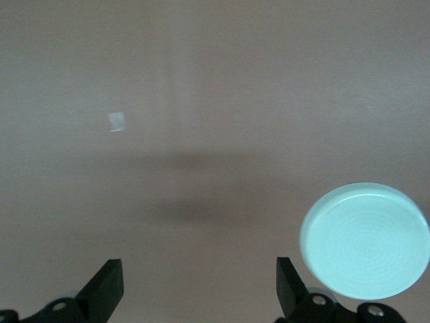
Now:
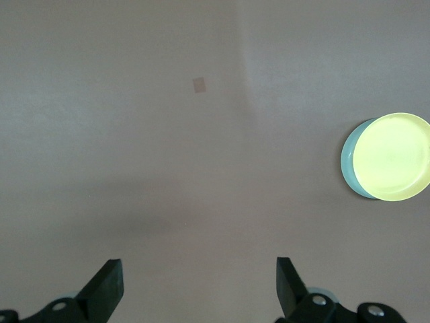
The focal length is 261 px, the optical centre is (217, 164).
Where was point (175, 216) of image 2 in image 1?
[85, 276]
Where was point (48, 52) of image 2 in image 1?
out of view
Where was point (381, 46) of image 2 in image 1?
[369, 79]
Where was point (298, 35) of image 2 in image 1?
[243, 60]
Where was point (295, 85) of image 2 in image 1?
[236, 130]
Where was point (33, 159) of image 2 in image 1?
out of view
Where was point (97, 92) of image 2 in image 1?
[3, 123]
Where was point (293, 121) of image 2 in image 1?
[232, 178]
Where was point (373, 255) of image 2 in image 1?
out of view
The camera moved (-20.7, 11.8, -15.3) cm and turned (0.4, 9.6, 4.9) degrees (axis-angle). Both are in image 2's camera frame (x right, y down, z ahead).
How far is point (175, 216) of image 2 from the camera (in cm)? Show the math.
In image 1: (85, 276)
Lens distortion: small
Corrected for the turn = (85, 276) rotated by (-0.4, -9.6, -4.9) degrees = (36, 304)
Disparity in x = 36 - 175 = -139 px
Pixels from centre = 36 - 217 = -181 px
Depth = (focal length × move right - pixels from centre × move ahead) / disparity = (261 × (-20.7) - (-181) × (-15.3)) / (-139) = (-5402.7 - 2769.3) / (-139) = -8172 / (-139) = 58.8 cm
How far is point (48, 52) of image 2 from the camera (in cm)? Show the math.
In image 1: out of view, so can't triangulate
Depth ≈ 53.4 cm
